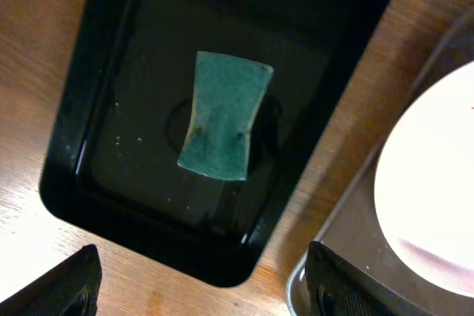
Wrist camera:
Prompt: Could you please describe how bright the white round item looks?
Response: Very bright, nearly overexposed

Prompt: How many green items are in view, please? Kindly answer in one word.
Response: One

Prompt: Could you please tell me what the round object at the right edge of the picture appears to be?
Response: A white plate

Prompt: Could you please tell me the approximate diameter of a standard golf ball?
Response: A standard golf ball is about 43 millimetres in diameter.

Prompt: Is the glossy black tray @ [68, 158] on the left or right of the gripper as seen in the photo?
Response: Left.

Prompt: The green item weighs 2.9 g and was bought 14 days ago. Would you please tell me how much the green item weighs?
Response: The green item weighs 2.9 g.

